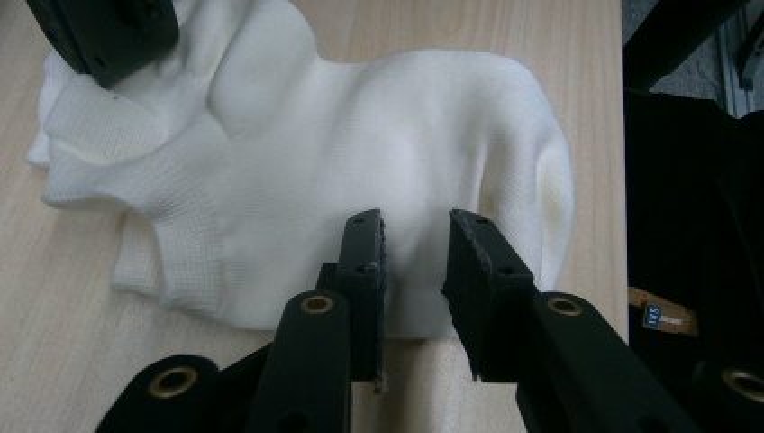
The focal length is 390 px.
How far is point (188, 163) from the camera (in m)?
0.102
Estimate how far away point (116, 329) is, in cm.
10.3
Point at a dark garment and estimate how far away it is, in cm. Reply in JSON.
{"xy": [694, 224], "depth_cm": 22.7}
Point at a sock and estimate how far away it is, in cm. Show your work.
Position in the image: (361, 136)
Edges: (274, 328), (324, 61)
Apparent span = √((324 - 274)² + (328 - 61)²) = 272 px
True span ≈ 8.5 cm
Depth = focal length · true span / apparent span = 390 · 8.5 / 272 = 12.2 cm
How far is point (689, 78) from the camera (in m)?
0.906
